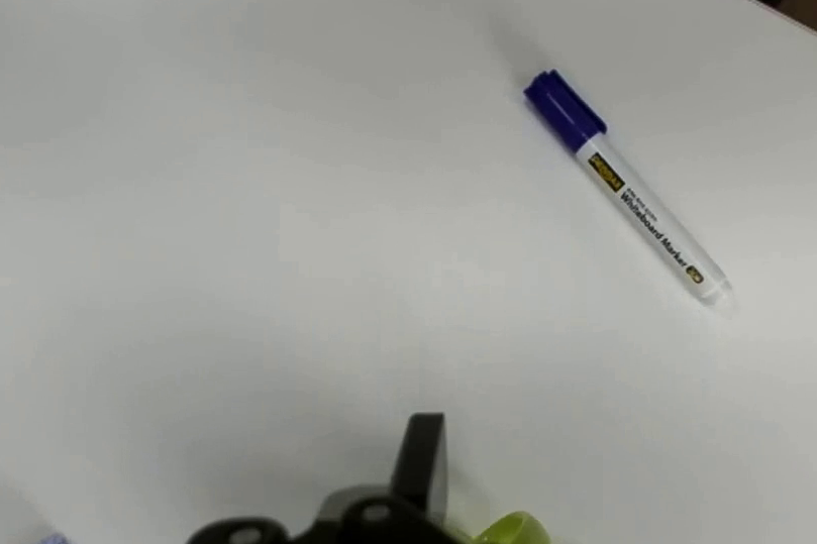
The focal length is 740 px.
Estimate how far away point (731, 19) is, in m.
0.344
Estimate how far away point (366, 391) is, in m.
0.359
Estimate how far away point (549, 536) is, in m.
0.358
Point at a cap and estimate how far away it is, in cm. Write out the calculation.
Pixel: (571, 116)
Edges: (534, 80), (589, 138)
Size in pixels = sqrt((589 - 534)**2 + (138 - 80)**2) = 80 px
Actual size ~ 3.7 cm
Distance = focal length * actual size / size in pixels = 740 * 3.7 / 80 = 34.2 cm
